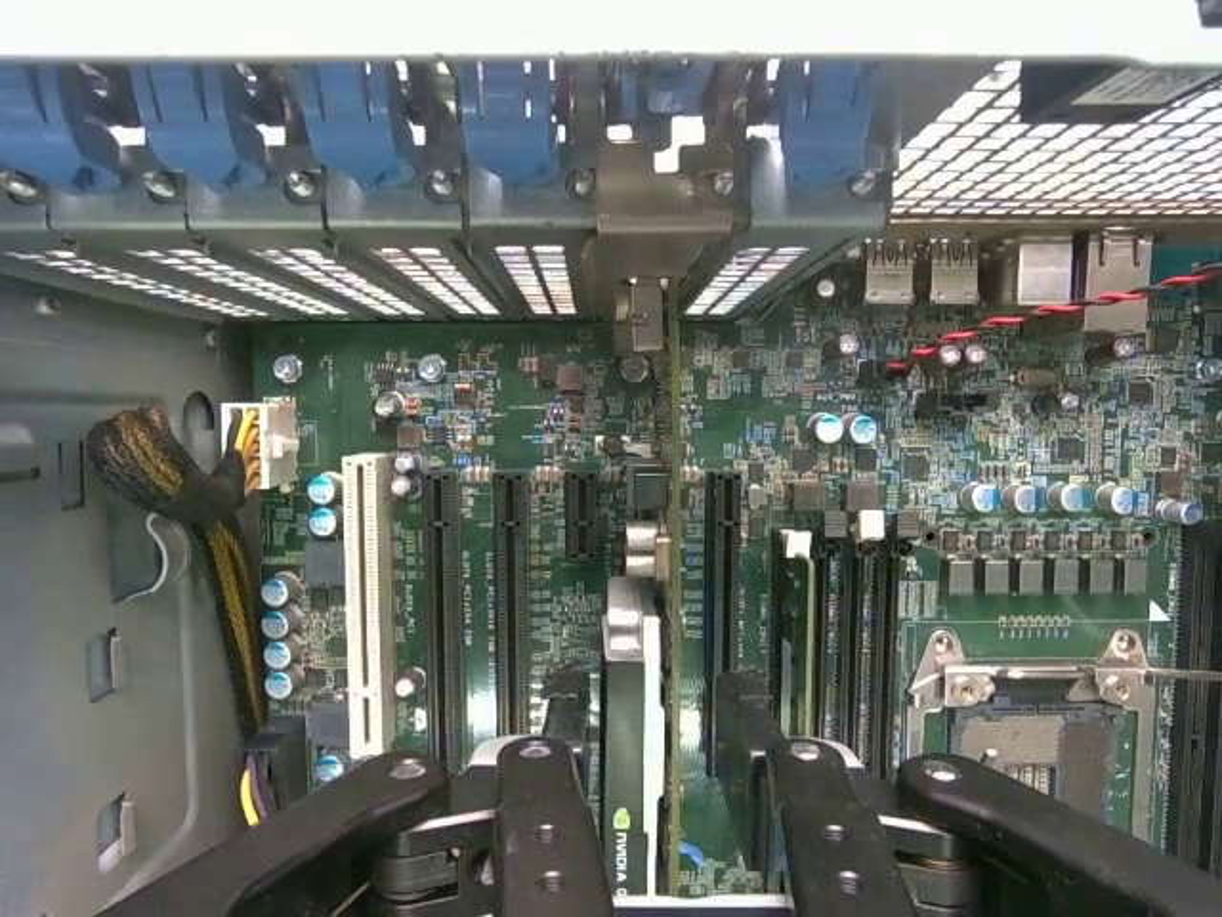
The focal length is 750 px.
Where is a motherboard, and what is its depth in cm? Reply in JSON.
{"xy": [927, 539], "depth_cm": 22.3}
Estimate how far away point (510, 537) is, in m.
0.219
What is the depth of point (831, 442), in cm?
21.4
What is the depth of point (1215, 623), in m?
0.225
